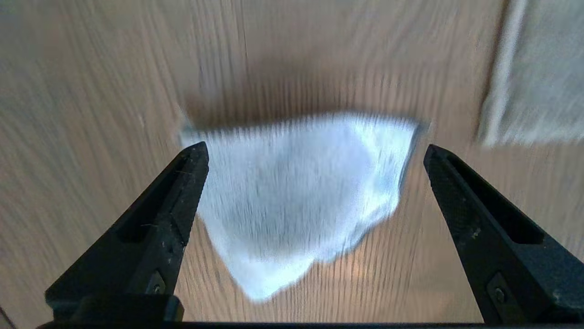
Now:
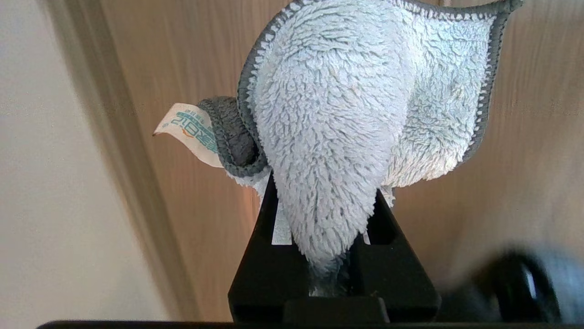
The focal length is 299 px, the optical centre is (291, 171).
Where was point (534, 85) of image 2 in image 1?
out of view
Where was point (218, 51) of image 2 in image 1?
[108, 198]
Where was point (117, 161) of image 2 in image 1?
out of view
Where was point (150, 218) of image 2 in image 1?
out of view
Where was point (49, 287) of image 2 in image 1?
out of view
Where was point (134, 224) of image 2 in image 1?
out of view
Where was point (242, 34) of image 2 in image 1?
[146, 175]
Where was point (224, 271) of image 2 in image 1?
out of view
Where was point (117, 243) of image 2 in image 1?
out of view
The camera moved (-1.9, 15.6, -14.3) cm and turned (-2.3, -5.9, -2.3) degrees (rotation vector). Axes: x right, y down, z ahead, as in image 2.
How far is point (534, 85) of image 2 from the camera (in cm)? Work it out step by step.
Match in image 1: out of view, so can't triangulate
Depth by eye ≈ 37.1 cm
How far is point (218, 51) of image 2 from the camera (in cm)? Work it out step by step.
Match in image 1: (108, 198)
Lens distortion: small
Corrected for the turn = (108, 198) rotated by (2.3, 5.9, 2.3) degrees = (148, 178)
Disparity in y = 178 - 51 = 127 px
Pixels from centre = 178 - 171 = 7 px
Depth = (focal length · move down - pixels from centre · move ahead) / disparity = (299 · 15.6 - 7 · (-14.3)) / 127 = (4664.4 - (-100.1)) / 127 = 4764.5 / 127 = 37.5 cm
